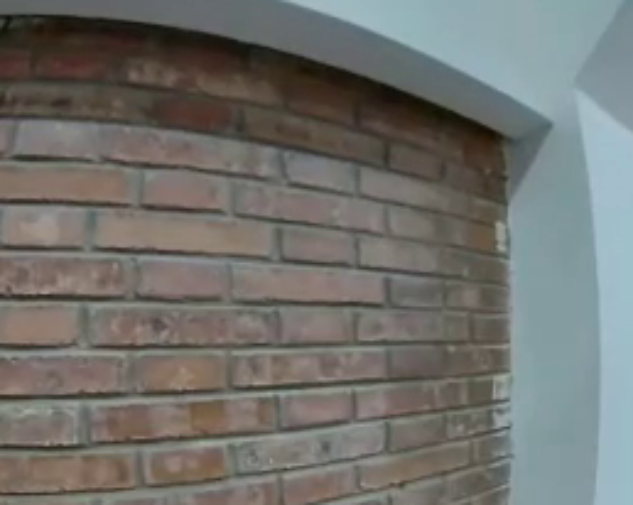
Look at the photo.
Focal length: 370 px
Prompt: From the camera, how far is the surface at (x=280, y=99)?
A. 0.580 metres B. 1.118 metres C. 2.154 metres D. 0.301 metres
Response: A

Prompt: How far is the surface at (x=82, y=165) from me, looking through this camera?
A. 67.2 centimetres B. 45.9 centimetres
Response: B

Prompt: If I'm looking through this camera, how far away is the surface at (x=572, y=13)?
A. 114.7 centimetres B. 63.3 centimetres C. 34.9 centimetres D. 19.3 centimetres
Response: B

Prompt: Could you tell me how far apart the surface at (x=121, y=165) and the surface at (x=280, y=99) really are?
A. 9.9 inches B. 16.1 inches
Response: A

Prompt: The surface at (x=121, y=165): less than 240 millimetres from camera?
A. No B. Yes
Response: A

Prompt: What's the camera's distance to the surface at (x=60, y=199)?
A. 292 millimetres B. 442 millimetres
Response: B

